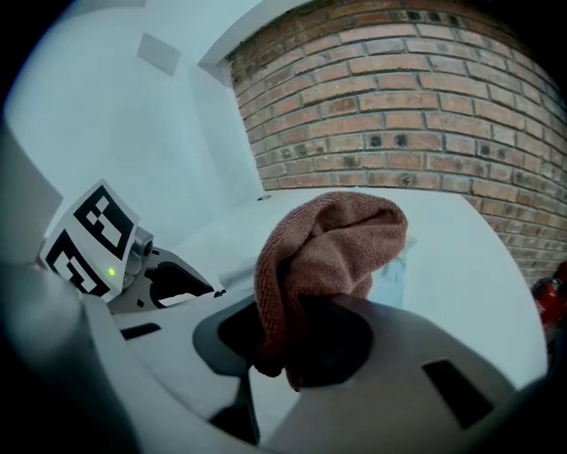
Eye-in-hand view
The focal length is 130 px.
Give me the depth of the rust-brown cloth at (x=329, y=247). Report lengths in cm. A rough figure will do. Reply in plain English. The depth is 8 centimetres.
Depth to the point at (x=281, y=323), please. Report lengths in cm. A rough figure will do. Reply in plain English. The camera is 6 centimetres from the point at (x=281, y=323).
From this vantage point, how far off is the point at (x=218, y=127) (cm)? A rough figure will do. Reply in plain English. Maybe 47 centimetres.
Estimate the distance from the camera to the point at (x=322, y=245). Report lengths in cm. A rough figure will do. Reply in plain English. I'd say 8 centimetres.
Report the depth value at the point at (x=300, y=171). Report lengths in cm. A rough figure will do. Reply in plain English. Close to 52 centimetres.
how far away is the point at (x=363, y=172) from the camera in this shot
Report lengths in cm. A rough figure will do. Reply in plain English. Close to 40 centimetres.
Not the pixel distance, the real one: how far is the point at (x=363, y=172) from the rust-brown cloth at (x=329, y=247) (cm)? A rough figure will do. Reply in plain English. Somewhere around 44 centimetres.
